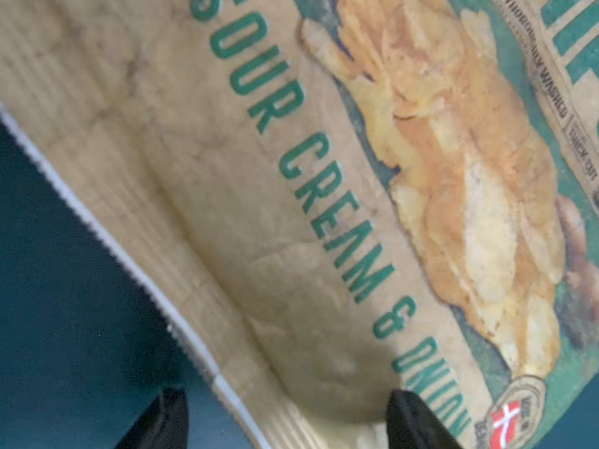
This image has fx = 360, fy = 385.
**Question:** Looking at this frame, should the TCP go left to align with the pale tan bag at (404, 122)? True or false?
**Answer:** False

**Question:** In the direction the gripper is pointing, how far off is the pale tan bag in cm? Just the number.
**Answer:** 3.0

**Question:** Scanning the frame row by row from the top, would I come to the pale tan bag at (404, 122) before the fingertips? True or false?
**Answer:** True

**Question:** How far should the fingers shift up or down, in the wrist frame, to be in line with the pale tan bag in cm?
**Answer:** up 6.4

